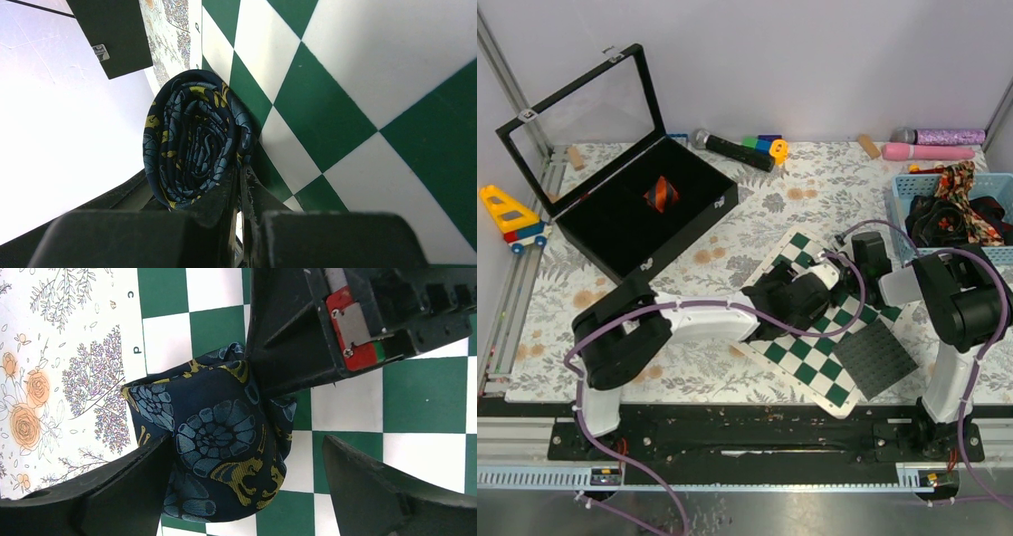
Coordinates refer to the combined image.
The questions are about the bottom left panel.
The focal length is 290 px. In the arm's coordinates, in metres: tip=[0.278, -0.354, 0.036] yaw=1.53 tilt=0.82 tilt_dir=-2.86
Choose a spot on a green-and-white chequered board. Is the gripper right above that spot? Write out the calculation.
Green-and-white chequered board: pixel (430, 389)
Where the gripper would land: (248, 441)
Error right in the picture ≈ 0.087 m
Error up in the picture ≈ 0.028 m
Picture right, in the arm's axes = (cos(yaw), sin(yaw)) = (cos(1.53), sin(1.53)) = (0.041, 0.999)
Picture up, in the arm's axes = (-sin(yaw), cos(yaw)) = (-0.999, 0.041)
Move = error right × picture right + error up × picture up = 0.087 × (0.041, 0.999) + 0.028 × (-0.999, 0.041) = (-0.024, 0.088) m
Target = tip + move = (0.278, -0.354) + (-0.024, 0.088) = (0.254, -0.266) m
Length of the move = √((-0.024)² + 0.088²) = 0.091 m
Lined up (within 0.02 m)? 0.091 ≥ 0.02, so no
